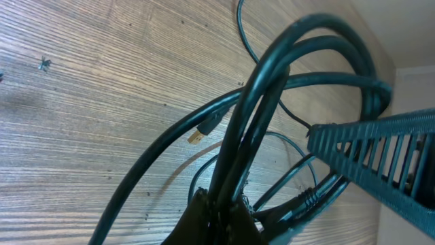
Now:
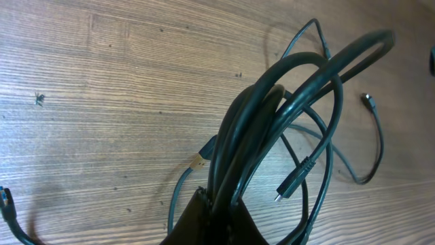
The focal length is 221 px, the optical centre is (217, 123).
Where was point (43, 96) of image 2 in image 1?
[49, 62]
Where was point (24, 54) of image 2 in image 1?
[37, 10]
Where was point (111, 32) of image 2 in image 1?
[134, 10]
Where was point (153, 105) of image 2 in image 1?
[160, 96]
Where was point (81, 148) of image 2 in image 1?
[80, 126]
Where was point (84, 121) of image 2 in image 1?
[89, 98]
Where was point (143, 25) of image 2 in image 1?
[166, 12]
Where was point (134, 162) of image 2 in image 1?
[130, 150]
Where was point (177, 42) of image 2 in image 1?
[194, 38]
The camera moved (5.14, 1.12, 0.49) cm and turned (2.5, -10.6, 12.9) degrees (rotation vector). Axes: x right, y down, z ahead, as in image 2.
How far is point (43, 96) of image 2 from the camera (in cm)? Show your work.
Same point in image 1: (49, 62)
Lens distortion: small
With the camera's turn undone = (49, 62) rotated by (-2.5, 10.6, -12.9) degrees = (100, 108)
Shift in x = 100 − 43 = 57 px
Pixels from centre = 100 − 217 = -117 px
Depth = (focal length × move right − pixels from centre × move ahead) / shift = (221 × 5.14 − (-117) × 0.49) / 57 = (1135.94 − (-57.33)) / 57 = 1193.27 / 57 = 20.9 cm
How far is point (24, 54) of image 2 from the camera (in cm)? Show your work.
Same point in image 1: (37, 10)
Lens distortion: small
With the camera's turn undone = (37, 10) rotated by (-2.5, 10.6, -12.9) degrees = (83, 67)
Shift in x = 83 − 24 = 59 px
Pixels from centre = 83 − 217 = -134 px
Depth = (focal length × move right − pixels from centre × move ahead) / shift = (221 × 5.14 − (-134) × 0.49) / 59 = (1135.94 − (-65.66)) / 59 = 1201.6 / 59 = 20.4 cm
